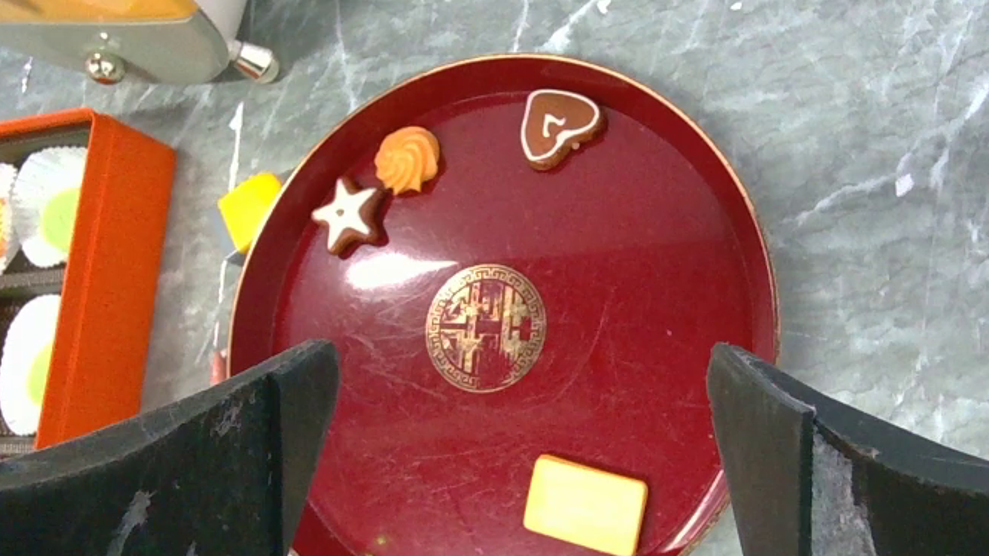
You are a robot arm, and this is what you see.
(1) Suppose the image is cut down the middle and the two halves trade places. Would the part of the orange box at (106, 276) then sit in the left-hand half?
Solution: no
(2) Ranked by vertical place in the image, with rank 1 nearest the top edge, which of the yellow rectangle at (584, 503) or the heart cookie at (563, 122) has the higher-numbered rank?
Solution: the yellow rectangle
